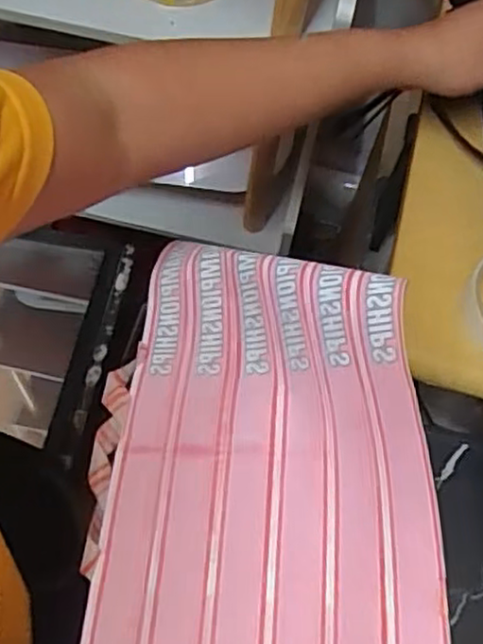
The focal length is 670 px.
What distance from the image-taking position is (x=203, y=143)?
42.0 cm

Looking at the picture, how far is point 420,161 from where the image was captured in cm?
51.0

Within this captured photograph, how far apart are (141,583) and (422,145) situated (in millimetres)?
367

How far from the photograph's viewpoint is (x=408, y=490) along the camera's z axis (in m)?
0.399

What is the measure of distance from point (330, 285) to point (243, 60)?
0.152 m

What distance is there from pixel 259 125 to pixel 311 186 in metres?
0.639

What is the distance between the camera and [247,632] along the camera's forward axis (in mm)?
414

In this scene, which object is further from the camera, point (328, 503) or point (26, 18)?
point (26, 18)

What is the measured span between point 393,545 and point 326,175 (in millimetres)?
748

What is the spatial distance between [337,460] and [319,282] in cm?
11.1

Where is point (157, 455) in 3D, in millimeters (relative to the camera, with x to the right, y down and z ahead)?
(-55, 86, 450)

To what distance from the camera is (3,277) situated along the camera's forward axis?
105.6cm

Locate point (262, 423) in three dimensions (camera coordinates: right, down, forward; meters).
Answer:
(0.014, 0.067, 0.457)

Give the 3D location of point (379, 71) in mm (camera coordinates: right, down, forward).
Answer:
(94, -171, 445)

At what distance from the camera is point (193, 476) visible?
0.444 m

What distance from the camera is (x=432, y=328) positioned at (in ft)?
1.503

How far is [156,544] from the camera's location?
43.0cm

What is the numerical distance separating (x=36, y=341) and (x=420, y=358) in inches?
37.14

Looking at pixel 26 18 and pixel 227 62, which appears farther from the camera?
pixel 26 18

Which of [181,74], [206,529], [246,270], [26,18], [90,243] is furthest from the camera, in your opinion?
[90,243]

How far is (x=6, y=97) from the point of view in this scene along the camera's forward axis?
318 millimetres

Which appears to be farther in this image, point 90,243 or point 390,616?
point 90,243

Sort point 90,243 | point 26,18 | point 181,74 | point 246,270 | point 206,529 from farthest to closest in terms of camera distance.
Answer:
1. point 90,243
2. point 26,18
3. point 246,270
4. point 206,529
5. point 181,74
